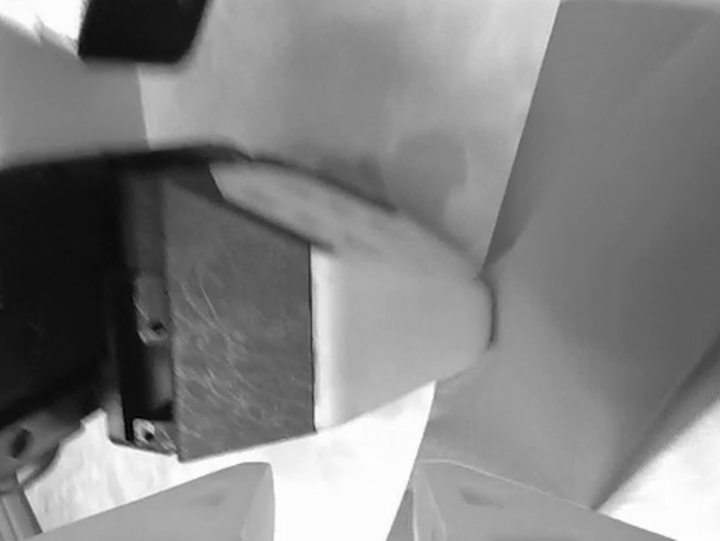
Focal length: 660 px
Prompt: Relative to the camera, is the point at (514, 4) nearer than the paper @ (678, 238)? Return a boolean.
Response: False

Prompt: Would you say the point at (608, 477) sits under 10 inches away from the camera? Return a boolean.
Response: True

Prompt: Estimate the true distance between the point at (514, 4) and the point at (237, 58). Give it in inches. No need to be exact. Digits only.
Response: 5

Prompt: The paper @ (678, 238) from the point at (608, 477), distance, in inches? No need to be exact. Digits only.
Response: 2

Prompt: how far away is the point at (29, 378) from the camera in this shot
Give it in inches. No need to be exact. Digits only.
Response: 4

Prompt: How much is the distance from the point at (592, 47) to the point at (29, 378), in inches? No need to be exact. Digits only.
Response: 5

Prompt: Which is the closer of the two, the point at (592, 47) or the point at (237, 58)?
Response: point at (592, 47)

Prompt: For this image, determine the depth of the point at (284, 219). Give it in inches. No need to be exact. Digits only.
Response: 5

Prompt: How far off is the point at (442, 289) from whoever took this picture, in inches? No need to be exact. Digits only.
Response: 5

